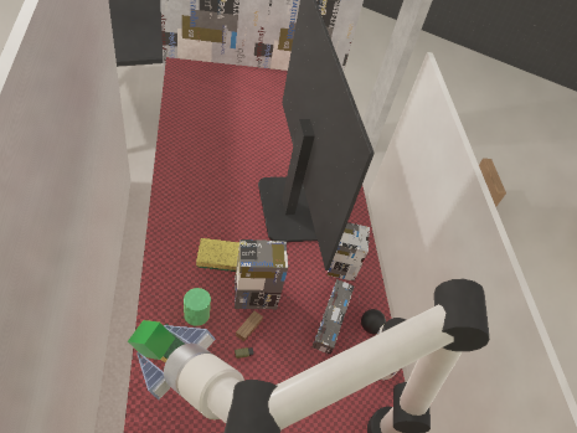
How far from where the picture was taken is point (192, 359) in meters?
0.697

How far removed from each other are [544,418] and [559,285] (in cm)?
126.6

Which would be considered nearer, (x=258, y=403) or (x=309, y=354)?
(x=258, y=403)

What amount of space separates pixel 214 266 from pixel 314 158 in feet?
1.114

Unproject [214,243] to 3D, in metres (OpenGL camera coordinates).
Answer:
(-0.176, -0.065, -1.218)

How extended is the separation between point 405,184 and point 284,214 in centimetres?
71.8

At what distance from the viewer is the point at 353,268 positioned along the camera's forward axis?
47.35 inches

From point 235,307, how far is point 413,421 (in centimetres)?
46.4

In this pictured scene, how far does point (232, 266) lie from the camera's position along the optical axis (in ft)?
3.897

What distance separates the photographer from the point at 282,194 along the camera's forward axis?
1377mm

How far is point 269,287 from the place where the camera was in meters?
1.082

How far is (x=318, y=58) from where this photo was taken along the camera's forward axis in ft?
3.593

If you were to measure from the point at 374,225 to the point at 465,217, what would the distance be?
781 mm

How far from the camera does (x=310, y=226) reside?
1.320 meters

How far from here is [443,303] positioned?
25.34 inches

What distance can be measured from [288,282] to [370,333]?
8.95 inches

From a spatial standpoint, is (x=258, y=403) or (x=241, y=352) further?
(x=241, y=352)

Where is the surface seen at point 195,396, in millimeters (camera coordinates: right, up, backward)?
(-120, -232, -654)

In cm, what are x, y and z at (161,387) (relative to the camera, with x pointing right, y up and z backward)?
(-18.1, -24.5, -72.8)

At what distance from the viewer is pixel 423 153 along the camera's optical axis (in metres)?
1.739
